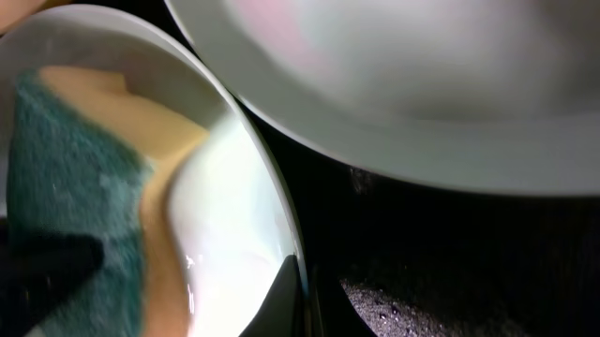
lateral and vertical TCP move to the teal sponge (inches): 3.3 to the left, then 0.8 up
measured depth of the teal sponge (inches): 4.6
